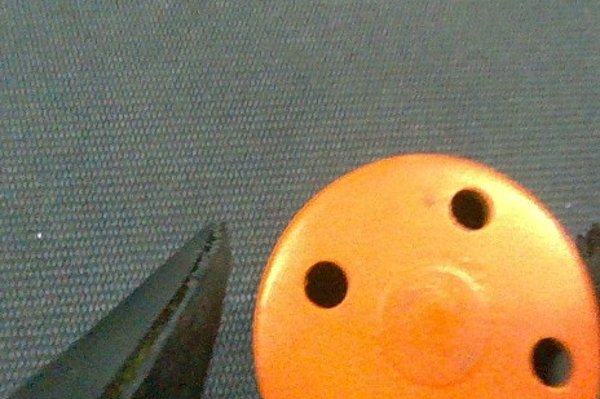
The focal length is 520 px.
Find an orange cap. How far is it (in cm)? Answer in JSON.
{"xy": [426, 293], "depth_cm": 6.4}
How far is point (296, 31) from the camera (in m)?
0.166
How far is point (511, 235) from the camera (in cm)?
6.8
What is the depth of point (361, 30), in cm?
16.8
